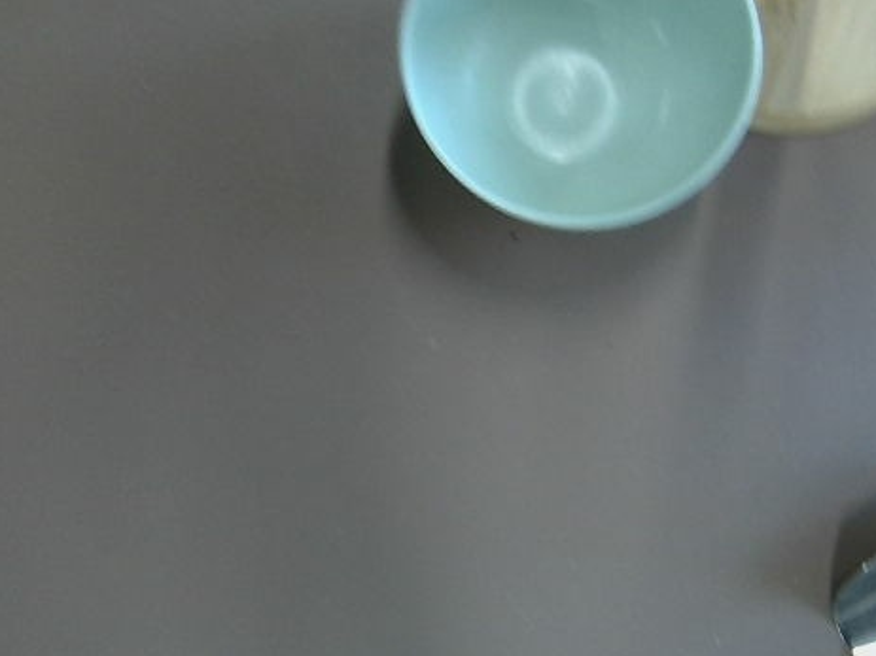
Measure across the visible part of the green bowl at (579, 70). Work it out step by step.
Physical size ≈ 13.2 cm
Opposite edges: (403, 84), (759, 84)
Apparent size = 759 - 403 = 356 px
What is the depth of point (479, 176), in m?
0.345
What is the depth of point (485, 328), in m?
0.377
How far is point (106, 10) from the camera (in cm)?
37.1
